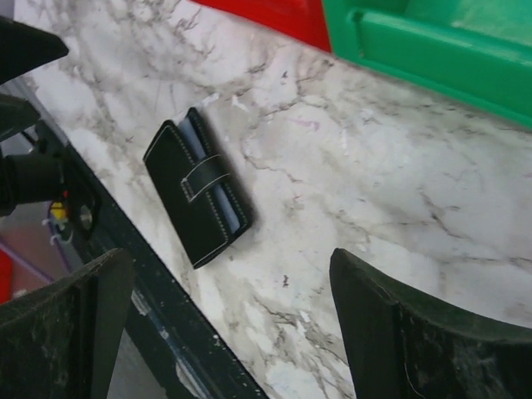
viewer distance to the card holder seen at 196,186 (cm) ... 27.2
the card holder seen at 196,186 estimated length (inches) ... 4.2
